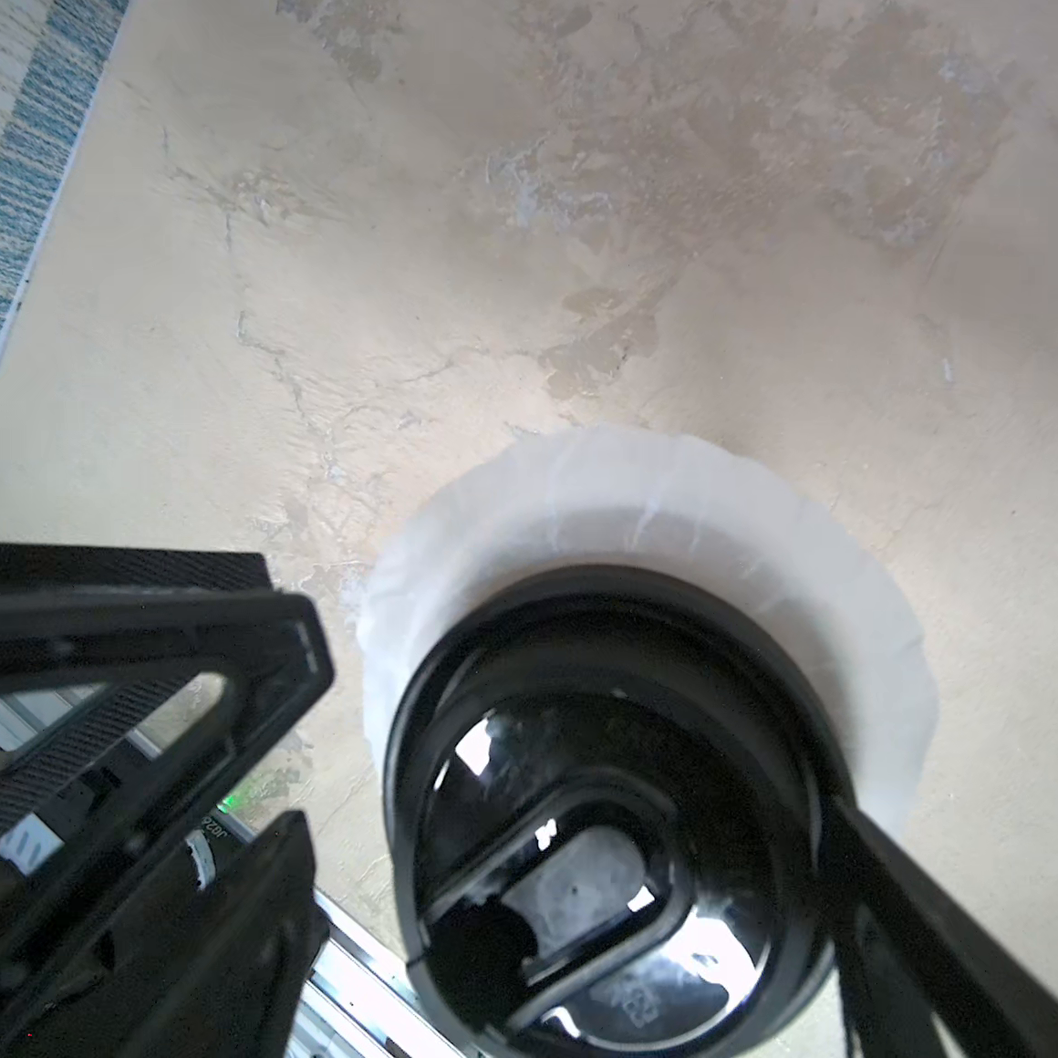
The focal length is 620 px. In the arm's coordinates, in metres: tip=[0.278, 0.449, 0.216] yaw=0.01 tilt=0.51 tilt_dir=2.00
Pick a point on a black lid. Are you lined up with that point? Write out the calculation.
Black lid: pixel (614, 685)
Spot straight below the gripper: (581, 840)
Gap right in the image ≈ 0.005 m
Gap up in the image ≈ 0.023 m
Image right, in the arm's axes = (cos(yaw), sin(yaw)) = (cos(0.01), sin(0.01)) = (1.000, 0.010)
Image up, in the arm's axes = (-sin(yaw), cos(yaw)) = (-0.010, 1.000)
Move = gap right × image right + gap up × image up = 0.005 × (1.000, 0.010) + 0.023 × (-0.010, 1.000) = (0.005, 0.023) m
New position = tip + move = (0.278, 0.449) + (0.005, 0.023) = (0.283, 0.472) m
Distance to move = √(0.005² + 0.023²) = 0.024 m
Lined up (within 0.02 m)? 0.024 ≥ 0.02, so no
